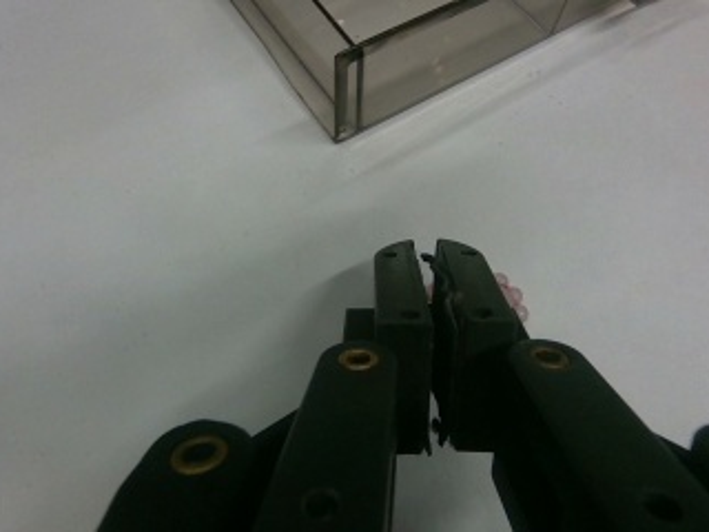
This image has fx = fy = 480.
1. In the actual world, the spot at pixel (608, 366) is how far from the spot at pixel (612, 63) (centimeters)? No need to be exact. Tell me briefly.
Estimated: 10 cm.
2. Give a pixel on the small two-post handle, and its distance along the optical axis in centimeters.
This image doesn't seem to have a small two-post handle in it.
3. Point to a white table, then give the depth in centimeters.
(109, 220), 12 cm
